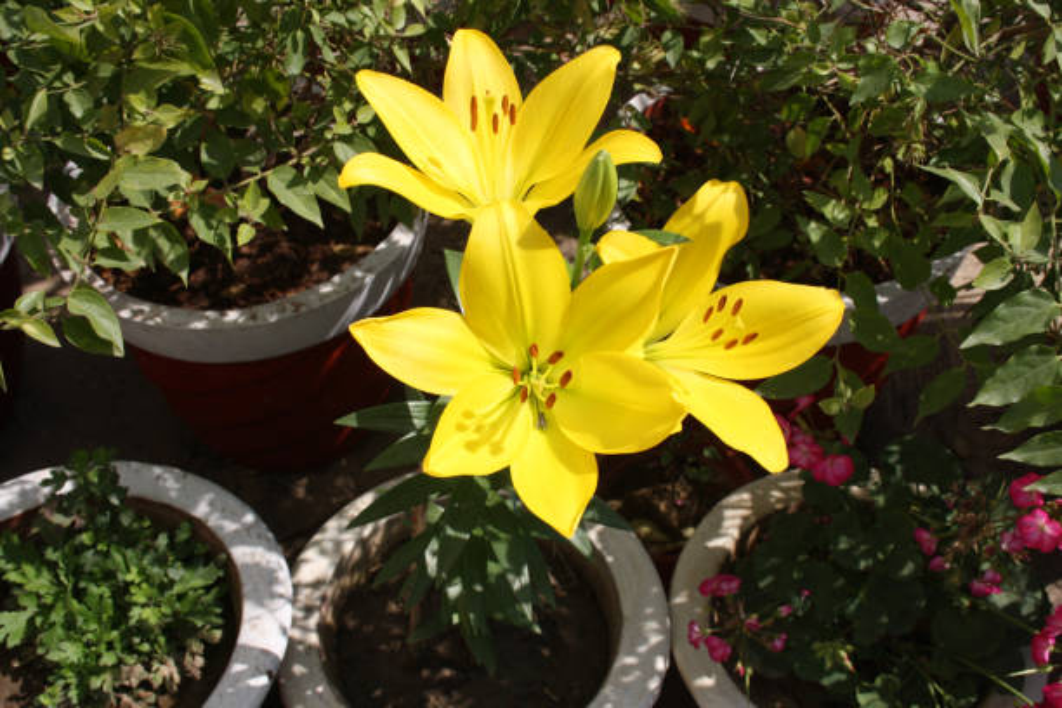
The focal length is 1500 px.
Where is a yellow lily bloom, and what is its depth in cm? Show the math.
Location: (535, 363)
Opposite edges: (462, 266), (618, 450)
Span in the image = sqrt((618 - 462)^2 + (450 - 266)^2) = 241 px
True span ≈ 10.8 cm
Distance = focal length * true span / span in the image = 1500 * 10.8 / 241 = 67.2 cm
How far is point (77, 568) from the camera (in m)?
0.95
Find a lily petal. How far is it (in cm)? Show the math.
Location: (752, 330)
Opposite edges: (646, 356), (844, 308)
Span in the image = sqrt((844 - 646)^2 + (356 - 308)^2) = 204 px
True span ≈ 9.6 cm
Distance = focal length * true span / span in the image = 1500 * 9.6 / 204 = 70.6 cm
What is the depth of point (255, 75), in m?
0.88
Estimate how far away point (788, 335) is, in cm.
70.2
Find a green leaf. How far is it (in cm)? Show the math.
Location: (393, 417)
Opposite edges: (335, 422), (438, 413)
Span in the image = sqrt((438 - 335)^2 + (422 - 413)^2) = 103 px
True span ≈ 5.5 cm
Distance = focal length * true span / span in the image = 1500 * 5.5 / 103 = 80.1 cm
